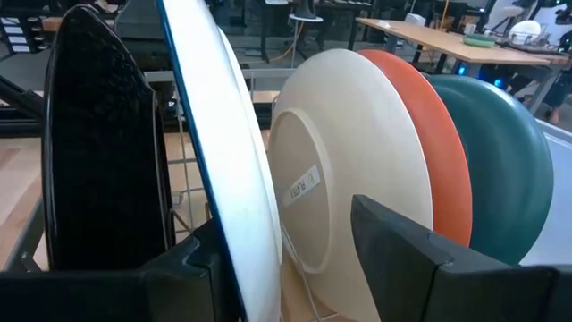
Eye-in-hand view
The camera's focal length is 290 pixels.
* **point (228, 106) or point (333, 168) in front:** point (228, 106)
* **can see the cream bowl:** YES.
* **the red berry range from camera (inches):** Not in frame.
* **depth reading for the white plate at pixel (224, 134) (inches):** 3
